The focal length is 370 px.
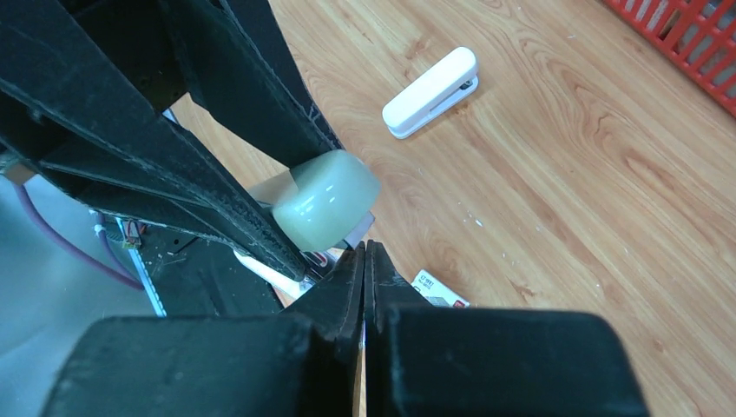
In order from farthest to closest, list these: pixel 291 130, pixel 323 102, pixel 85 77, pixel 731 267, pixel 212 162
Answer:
pixel 323 102 > pixel 731 267 > pixel 291 130 > pixel 212 162 > pixel 85 77

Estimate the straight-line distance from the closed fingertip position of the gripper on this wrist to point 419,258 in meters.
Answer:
0.231

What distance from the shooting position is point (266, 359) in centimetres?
3.2

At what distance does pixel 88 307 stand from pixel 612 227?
1.897 ft

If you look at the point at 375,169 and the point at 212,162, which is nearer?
the point at 212,162

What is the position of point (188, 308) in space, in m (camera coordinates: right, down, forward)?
(-0.193, 0.113, 0.408)

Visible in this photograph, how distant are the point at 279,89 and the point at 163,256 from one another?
397 mm

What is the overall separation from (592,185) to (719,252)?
11.1 cm

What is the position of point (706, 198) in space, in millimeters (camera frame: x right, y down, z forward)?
(300, -7, 324)

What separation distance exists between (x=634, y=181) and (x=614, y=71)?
113mm

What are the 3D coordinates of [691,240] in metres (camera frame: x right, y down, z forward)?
(0.284, 0.029, 0.320)

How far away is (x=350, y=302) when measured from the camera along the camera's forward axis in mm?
86

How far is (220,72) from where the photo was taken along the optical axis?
0.371 ft

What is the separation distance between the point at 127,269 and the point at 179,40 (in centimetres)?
41.6

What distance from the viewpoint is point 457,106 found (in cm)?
39.6

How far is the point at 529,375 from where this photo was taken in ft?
0.100

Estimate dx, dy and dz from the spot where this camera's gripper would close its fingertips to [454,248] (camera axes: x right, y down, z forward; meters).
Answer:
(0.094, 0.024, 0.215)

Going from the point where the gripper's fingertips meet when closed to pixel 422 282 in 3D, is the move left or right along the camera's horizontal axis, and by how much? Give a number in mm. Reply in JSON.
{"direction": "right", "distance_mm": 60}

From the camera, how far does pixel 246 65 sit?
10.4 centimetres

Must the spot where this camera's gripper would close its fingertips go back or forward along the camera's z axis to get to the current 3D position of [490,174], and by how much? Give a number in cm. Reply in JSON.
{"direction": "forward", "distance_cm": 22.3}

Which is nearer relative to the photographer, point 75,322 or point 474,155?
point 474,155

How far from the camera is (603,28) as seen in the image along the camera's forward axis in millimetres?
378

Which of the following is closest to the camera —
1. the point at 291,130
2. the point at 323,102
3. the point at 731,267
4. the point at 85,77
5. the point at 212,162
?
the point at 85,77

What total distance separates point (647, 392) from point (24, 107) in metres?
0.426

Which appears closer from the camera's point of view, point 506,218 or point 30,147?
point 30,147

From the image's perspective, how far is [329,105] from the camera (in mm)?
432

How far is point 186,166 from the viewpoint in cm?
8.8
